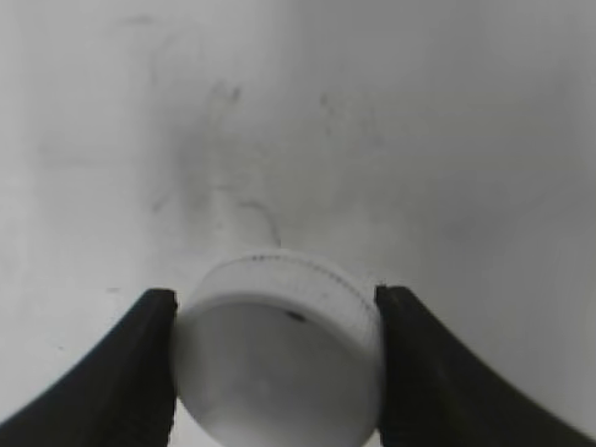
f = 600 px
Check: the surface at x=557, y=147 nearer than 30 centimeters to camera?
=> yep
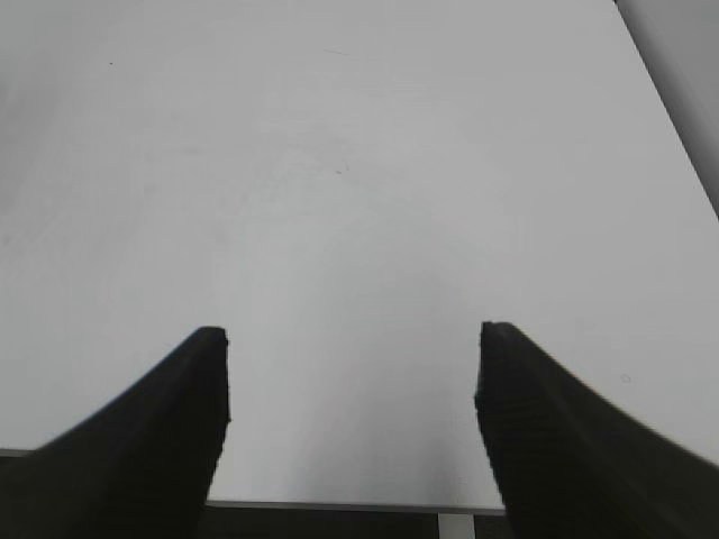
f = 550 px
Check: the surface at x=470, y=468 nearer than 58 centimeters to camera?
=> yep
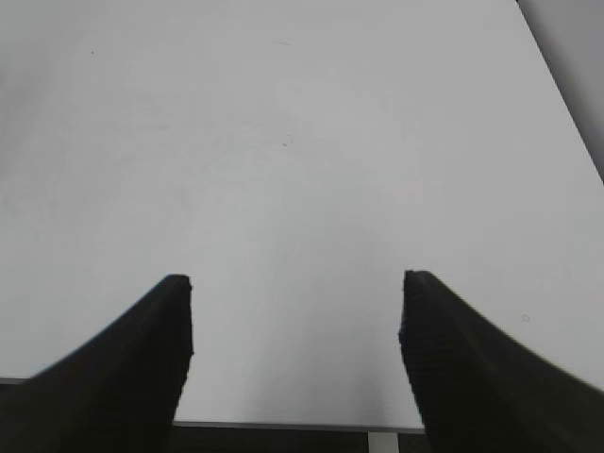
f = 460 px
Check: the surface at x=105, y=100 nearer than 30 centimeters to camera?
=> nope
